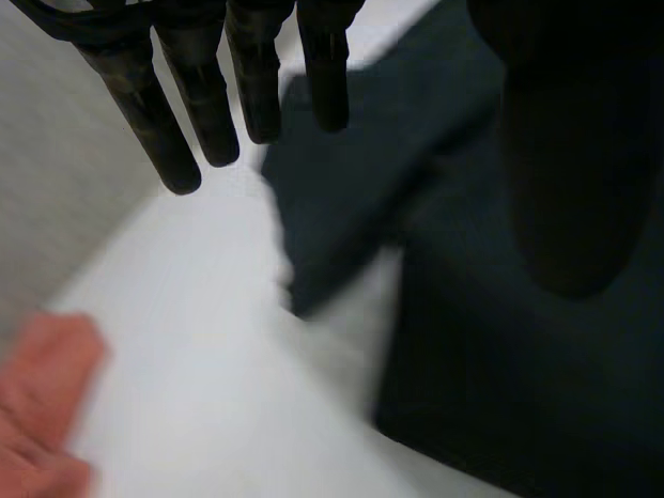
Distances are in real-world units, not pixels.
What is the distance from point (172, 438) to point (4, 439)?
0.18m

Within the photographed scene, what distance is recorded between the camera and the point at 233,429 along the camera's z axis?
26.7 cm

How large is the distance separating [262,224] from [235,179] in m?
0.14

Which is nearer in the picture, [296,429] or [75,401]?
[296,429]

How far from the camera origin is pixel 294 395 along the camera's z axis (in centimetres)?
25.6

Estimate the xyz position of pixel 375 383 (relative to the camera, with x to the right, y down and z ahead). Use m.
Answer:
(0.024, 0.074, 0.231)

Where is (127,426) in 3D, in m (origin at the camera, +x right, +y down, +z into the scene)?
(-0.164, 0.143, 0.334)

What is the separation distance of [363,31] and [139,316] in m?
0.46

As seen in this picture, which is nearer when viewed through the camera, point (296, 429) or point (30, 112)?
point (296, 429)

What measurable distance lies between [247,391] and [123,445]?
0.13 metres

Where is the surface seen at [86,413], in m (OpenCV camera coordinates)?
(-0.228, 0.152, 0.383)

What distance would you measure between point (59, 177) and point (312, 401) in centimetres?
59.2

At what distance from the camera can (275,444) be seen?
9.51 inches

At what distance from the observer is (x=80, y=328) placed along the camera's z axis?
18.97 inches

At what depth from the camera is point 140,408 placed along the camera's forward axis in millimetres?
339

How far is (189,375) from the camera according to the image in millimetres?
330

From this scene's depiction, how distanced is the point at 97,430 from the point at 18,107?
19.06 inches

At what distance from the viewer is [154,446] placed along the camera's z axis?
0.30m

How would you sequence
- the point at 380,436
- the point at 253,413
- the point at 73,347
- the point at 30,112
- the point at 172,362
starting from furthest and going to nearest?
the point at 30,112
the point at 73,347
the point at 172,362
the point at 253,413
the point at 380,436

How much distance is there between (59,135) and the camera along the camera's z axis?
617 mm

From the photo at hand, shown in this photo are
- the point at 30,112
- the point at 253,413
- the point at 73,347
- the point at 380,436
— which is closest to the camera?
the point at 380,436

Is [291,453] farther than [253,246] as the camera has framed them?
No

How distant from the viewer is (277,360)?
0.930ft
